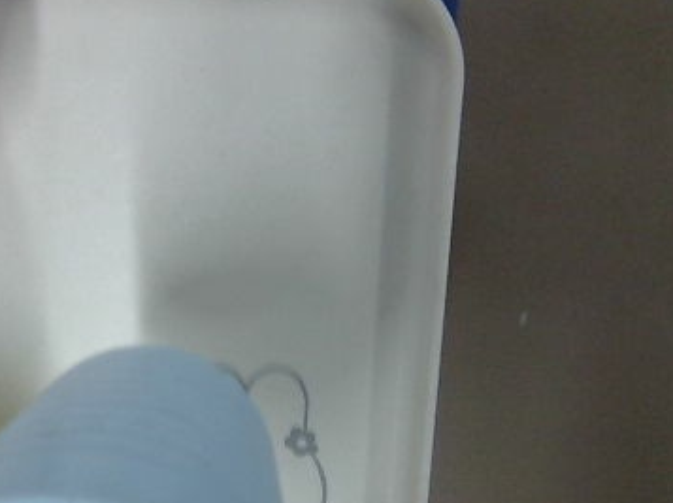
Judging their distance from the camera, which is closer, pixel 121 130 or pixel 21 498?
pixel 21 498

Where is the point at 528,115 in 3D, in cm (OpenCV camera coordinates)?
(5.6, -4.0, 27.2)

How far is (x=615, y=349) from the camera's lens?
0.284m

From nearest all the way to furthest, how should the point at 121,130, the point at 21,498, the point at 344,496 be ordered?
the point at 21,498 → the point at 121,130 → the point at 344,496

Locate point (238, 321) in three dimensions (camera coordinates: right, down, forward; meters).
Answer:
(-0.031, 0.022, 0.275)

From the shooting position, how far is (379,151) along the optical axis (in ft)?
0.880

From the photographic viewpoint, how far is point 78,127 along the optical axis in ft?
0.865

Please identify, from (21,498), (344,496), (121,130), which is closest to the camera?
(21,498)

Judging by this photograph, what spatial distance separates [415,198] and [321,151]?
1.25 inches

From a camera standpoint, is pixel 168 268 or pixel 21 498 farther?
pixel 168 268

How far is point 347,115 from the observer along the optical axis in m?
0.266

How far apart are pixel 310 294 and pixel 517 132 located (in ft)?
0.258

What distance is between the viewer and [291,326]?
0.906ft

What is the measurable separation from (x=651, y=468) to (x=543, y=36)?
14.0 centimetres

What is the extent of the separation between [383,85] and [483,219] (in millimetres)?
51

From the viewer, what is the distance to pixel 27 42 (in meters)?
0.259

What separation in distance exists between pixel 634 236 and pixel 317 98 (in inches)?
4.13

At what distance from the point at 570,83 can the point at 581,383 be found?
0.092 m

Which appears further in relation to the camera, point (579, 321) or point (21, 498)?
point (579, 321)

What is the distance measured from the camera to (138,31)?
260 millimetres

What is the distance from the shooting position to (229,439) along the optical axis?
0.546 ft

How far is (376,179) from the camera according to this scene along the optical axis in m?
0.270

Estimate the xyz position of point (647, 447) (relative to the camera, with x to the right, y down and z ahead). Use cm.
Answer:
(9.9, 6.3, 28.9)
